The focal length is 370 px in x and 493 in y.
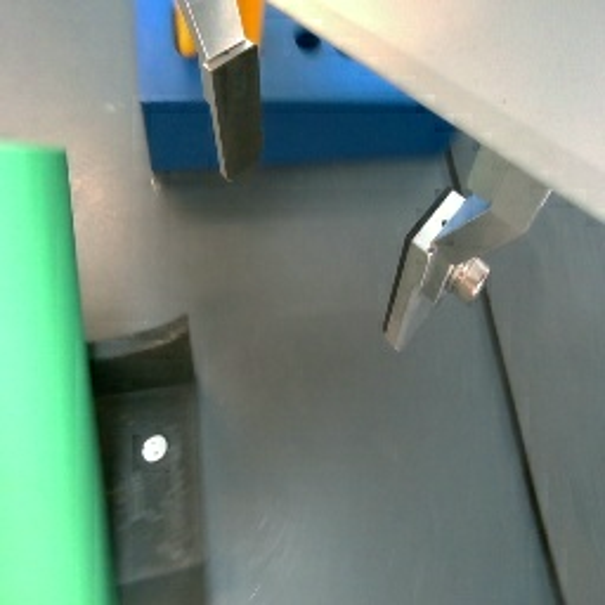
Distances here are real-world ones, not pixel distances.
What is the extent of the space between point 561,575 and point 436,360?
0.118 m

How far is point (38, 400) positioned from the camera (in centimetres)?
12.6

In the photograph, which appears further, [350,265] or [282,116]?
[350,265]

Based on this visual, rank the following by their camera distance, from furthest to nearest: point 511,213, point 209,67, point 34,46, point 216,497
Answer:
1. point 34,46
2. point 216,497
3. point 209,67
4. point 511,213

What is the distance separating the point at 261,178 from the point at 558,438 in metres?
0.235

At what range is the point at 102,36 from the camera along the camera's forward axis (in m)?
0.272

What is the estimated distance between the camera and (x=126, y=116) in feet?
0.845

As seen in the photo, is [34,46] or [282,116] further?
[34,46]

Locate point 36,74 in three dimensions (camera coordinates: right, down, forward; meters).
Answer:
(-0.179, -0.118, 0.252)

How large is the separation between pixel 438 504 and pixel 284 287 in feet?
0.462

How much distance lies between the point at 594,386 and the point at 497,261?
3.31 inches

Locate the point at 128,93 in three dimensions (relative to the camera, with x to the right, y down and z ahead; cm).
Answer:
(-12.0, -11.3, 26.3)

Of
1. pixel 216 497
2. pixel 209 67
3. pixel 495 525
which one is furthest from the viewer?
pixel 495 525

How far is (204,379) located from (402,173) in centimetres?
19.5

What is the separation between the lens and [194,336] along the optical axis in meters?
0.224

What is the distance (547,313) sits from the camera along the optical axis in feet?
0.806

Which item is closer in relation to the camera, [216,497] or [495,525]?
[216,497]

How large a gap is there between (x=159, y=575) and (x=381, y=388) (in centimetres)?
14.9

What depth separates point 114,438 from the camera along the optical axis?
19.3 cm

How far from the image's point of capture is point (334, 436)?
0.738 feet

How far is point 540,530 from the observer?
0.771ft

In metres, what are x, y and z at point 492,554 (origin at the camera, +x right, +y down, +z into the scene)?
(0.121, 0.116, 0.225)

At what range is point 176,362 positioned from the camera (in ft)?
0.574
